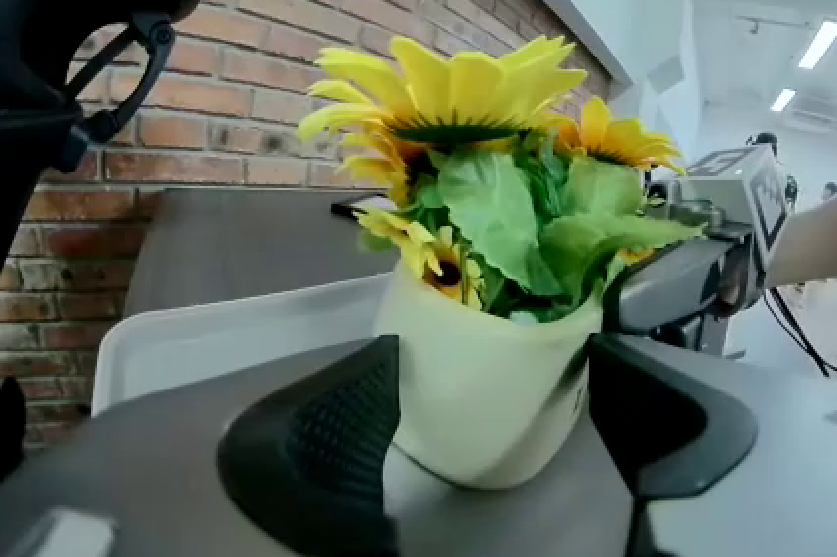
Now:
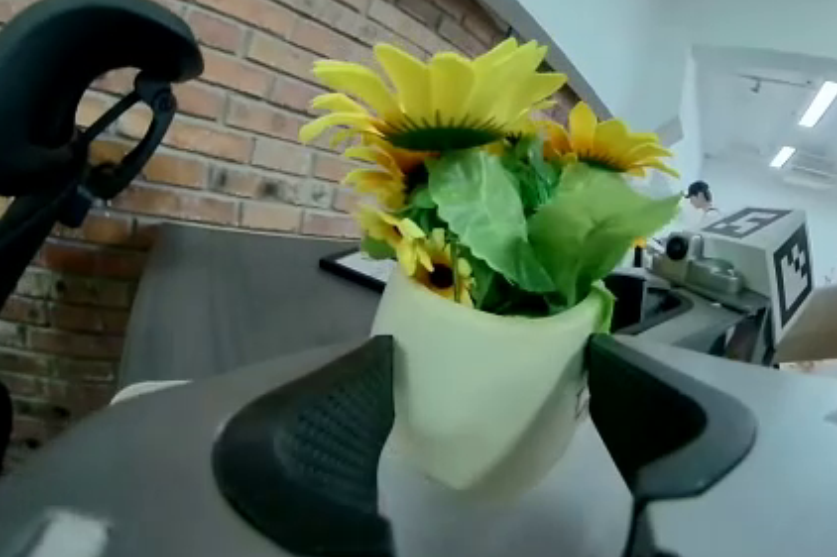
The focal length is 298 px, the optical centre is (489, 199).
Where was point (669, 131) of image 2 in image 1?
[669, 71]
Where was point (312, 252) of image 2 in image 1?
[323, 202]
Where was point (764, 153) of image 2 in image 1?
[765, 97]
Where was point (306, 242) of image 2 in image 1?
[315, 195]
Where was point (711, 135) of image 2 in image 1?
[710, 81]
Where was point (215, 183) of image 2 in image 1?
[215, 141]
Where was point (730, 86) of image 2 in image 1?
[728, 28]
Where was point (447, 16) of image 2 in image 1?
out of view
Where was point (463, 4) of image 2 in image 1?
out of view
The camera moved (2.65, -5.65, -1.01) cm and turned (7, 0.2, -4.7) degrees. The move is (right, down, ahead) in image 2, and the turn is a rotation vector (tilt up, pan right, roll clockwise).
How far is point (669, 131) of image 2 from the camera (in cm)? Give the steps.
In image 1: (669, 71)
Lens distortion: too large to triangulate
Estimated depth ≈ 152.6 cm
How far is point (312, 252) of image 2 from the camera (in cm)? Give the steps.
In image 1: (323, 202)
Lens distortion: too large to triangulate
Estimated depth ≈ 48.9 cm
